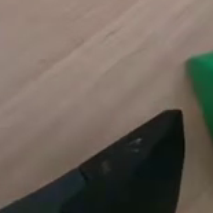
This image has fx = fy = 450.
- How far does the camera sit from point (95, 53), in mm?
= 111
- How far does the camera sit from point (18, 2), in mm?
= 110
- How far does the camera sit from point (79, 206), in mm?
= 67
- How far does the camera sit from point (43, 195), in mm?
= 72
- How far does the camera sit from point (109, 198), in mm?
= 69
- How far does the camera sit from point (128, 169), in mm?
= 77
